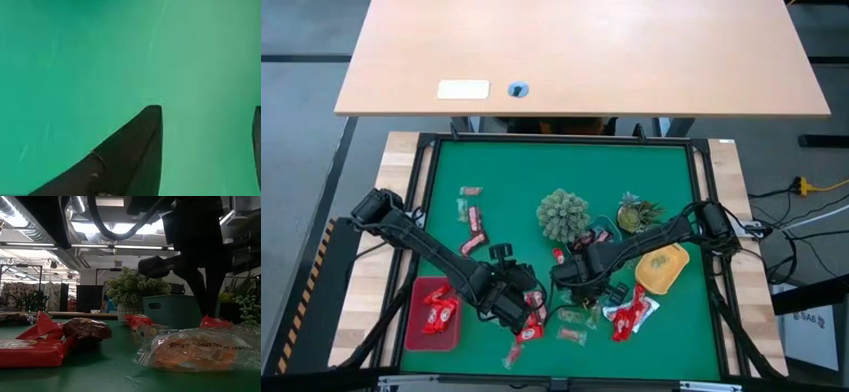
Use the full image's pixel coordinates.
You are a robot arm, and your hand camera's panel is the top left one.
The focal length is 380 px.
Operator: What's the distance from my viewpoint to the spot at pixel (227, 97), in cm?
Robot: 22.1 centimeters.
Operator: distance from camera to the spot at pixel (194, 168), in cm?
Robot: 23.1 centimeters.
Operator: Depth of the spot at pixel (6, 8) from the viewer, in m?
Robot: 0.282 meters.
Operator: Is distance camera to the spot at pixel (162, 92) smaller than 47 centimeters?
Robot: Yes.
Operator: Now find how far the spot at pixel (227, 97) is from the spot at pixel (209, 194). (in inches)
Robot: 2.3 inches.
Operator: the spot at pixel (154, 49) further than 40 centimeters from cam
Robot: No.
